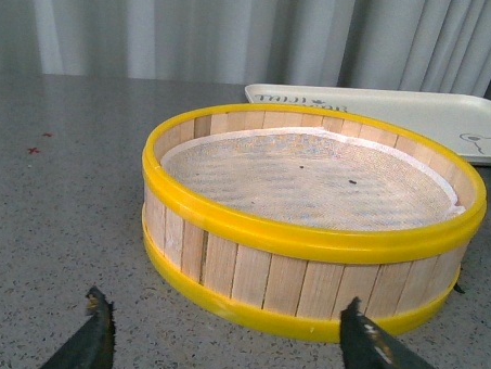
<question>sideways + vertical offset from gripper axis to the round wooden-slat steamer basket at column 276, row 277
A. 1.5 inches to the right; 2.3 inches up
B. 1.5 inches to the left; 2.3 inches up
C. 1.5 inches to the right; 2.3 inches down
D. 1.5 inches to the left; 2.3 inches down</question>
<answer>C</answer>
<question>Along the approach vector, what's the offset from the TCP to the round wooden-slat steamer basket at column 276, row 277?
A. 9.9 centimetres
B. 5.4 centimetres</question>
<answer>A</answer>
